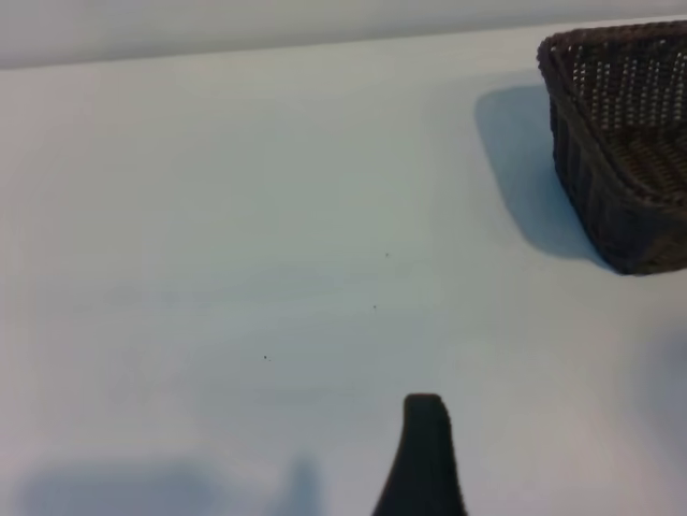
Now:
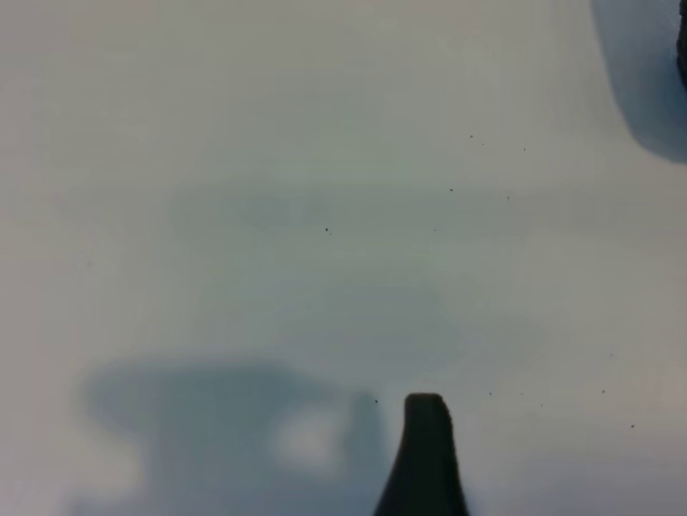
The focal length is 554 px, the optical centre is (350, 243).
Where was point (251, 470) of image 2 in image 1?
out of view
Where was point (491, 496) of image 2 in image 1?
out of view
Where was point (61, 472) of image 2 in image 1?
out of view
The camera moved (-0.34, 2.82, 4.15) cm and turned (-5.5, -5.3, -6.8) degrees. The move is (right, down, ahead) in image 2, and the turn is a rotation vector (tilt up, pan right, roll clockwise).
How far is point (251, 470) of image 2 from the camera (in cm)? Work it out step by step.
Match in image 1: out of view, so can't triangulate
Depth ≈ 19.2 cm
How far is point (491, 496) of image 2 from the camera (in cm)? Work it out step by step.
Match in image 1: out of view, so can't triangulate
Depth ≈ 18.9 cm
